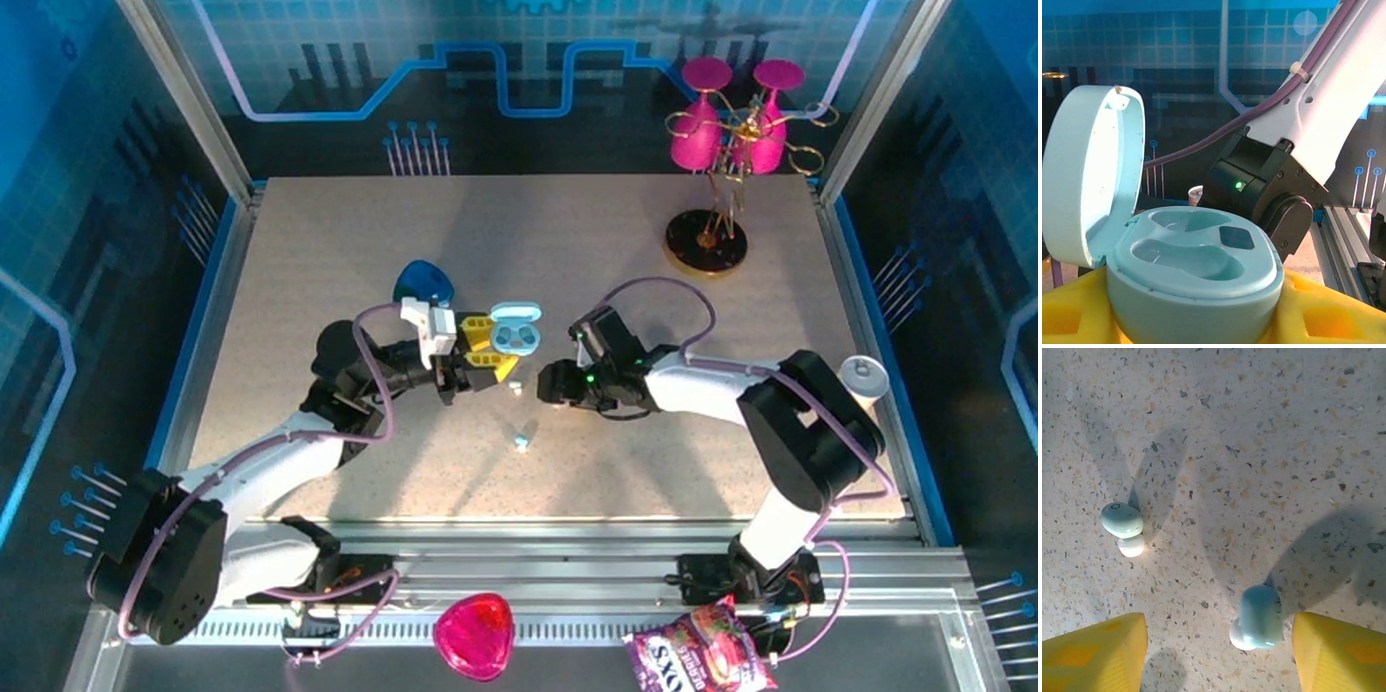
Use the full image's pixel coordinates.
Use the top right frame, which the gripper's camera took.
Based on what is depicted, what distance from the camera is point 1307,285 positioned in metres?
0.079

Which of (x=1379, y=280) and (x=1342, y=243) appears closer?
(x=1379, y=280)

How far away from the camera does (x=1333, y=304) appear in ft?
0.234

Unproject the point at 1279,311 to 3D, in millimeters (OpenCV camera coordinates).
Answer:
(13, 28, 69)

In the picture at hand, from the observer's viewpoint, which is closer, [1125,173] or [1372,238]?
[1125,173]

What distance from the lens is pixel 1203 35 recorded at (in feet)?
2.212

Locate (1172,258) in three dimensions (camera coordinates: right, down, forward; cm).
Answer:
(-0.9, 1.9, 7.6)

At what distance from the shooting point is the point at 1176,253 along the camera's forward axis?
7.7 cm

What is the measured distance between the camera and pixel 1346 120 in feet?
0.854

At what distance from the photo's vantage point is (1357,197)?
754 mm

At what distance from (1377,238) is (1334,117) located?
24.7cm

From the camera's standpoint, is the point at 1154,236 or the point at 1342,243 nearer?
the point at 1154,236

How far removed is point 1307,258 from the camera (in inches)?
23.00

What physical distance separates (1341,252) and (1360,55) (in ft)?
1.432

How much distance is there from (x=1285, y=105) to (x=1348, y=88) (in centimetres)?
4.6

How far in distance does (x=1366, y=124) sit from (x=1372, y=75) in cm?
47.6

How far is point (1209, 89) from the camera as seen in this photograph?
2.331ft
